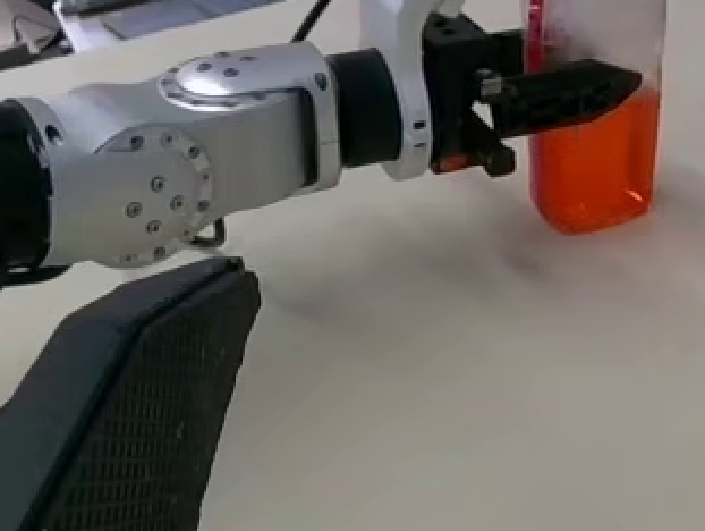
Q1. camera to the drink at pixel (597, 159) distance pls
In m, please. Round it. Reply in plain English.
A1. The depth at the drink at pixel (597, 159) is 0.39 meters.

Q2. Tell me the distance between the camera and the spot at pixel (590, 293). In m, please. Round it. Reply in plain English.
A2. Measured from the camera, the spot at pixel (590, 293) is 0.38 meters away.

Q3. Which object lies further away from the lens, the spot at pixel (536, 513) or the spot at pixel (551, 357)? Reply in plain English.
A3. Comparing the spot at pixel (536, 513) with the spot at pixel (551, 357), the object at greater depth is the spot at pixel (551, 357).

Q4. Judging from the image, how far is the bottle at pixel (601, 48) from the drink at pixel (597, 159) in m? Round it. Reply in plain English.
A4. The bottle at pixel (601, 48) and the drink at pixel (597, 159) sit about 0.05 meters from each other.

